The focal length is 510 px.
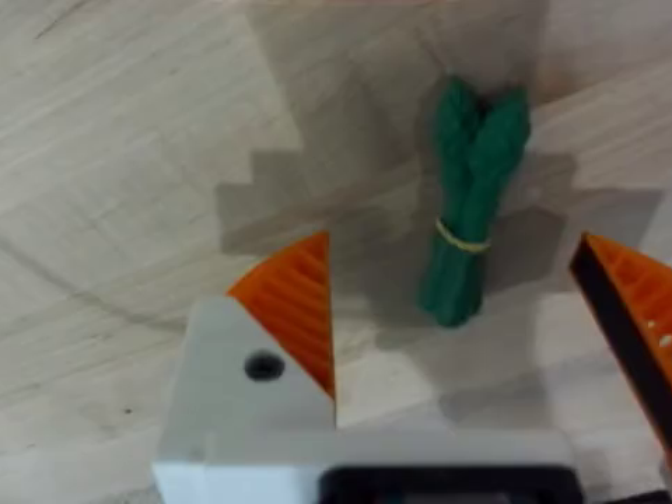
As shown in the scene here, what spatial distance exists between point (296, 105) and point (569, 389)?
19.3 cm

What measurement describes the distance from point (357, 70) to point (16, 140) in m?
0.131

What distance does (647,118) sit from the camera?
0.637ft

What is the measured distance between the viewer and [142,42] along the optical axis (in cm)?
17.8

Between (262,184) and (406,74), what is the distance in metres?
0.068

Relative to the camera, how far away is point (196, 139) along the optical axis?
0.193m

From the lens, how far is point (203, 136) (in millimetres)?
193

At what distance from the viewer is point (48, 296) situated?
0.224 meters

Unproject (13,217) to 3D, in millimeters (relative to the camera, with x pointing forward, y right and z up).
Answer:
(206, -131, 14)

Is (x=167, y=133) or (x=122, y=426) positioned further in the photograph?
(x=122, y=426)

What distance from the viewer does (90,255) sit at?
21.5 cm

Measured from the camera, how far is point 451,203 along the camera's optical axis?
0.187m

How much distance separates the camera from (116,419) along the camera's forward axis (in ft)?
0.841

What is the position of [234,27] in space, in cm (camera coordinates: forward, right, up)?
(17.6, -3.5, 7.7)

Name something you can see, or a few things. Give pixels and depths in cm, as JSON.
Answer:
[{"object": "vegetable", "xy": [468, 196], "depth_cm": 18.3}]

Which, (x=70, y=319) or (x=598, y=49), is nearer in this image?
(x=598, y=49)

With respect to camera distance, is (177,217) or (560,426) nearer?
(177,217)

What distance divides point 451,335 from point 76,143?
178 mm
